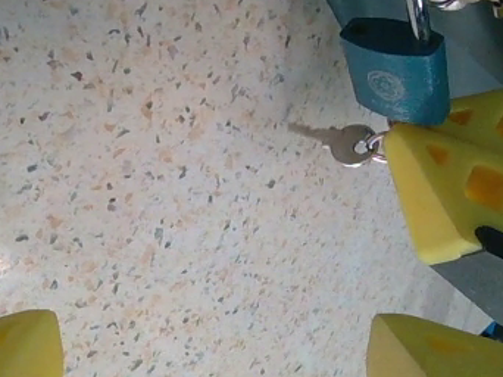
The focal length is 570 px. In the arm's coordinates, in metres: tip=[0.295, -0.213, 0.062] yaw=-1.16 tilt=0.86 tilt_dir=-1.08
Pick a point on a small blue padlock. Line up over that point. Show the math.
Small blue padlock: pixel (397, 61)
Spot straight below the gripper: (35, 225)
Error right in the picture: about 0.070 m
Error up in the picture: about 0.031 m
Picture right, in the arm's axes = (cos(yaw), sin(yaw)) = (cos(-1.16), sin(-1.16)) = (0.399, -0.917)
Picture up, in the arm's axes = (-sin(yaw), cos(yaw)) = (0.917, 0.399)
Move = error right * picture right + error up * picture up = 0.070 * (0.399, -0.917) + 0.031 * (0.917, 0.399) = (0.056, -0.052) m
Target = tip + move = (0.295, -0.213) + (0.056, -0.052) = (0.351, -0.265) m
Length of the move = sqrt(0.056^2 + (-0.052)^2) = 0.076 m
Lined up already (within 0.02 m)? 0.076 >= 0.02, so no
